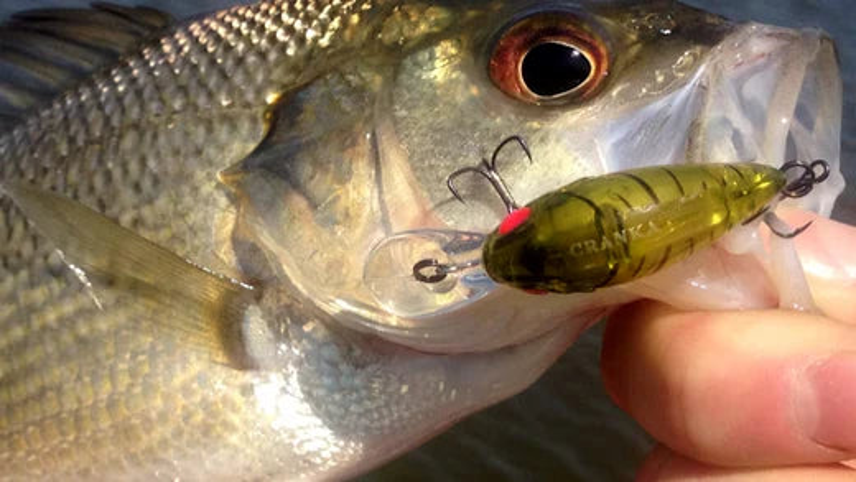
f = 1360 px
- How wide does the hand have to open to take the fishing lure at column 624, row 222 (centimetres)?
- 1.5 cm
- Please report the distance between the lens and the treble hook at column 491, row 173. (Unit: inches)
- 8.6 in
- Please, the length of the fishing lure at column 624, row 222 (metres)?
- 0.060 m
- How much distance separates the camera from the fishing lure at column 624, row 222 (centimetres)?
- 18.8 cm
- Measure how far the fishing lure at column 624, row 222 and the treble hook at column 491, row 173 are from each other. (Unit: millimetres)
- 36 mm
